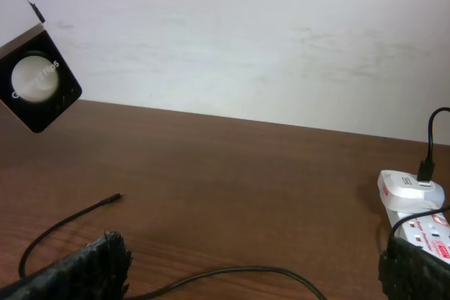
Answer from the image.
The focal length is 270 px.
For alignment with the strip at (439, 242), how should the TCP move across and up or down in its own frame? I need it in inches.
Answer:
To line the gripper up with the strip at (439, 242) in its own frame, it should move 8.0 in right and 5.9 in down.
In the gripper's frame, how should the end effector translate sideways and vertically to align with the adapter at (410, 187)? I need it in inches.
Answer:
To line the gripper up with the adapter at (410, 187) in its own frame, it should move 7.5 in right and 4.5 in down.
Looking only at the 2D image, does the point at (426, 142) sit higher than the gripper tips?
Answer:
Yes.
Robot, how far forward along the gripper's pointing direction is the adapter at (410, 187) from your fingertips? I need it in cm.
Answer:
Only counting the approach direction, the adapter at (410, 187) is forward of the fingertip plane by 21.8 cm.
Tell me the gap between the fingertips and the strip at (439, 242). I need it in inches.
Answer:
The strip at (439, 242) sits 11.8 in from the gripper's fingertips.
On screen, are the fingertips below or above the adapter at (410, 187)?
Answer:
The fingertips appear below the adapter at (410, 187) in the photo.
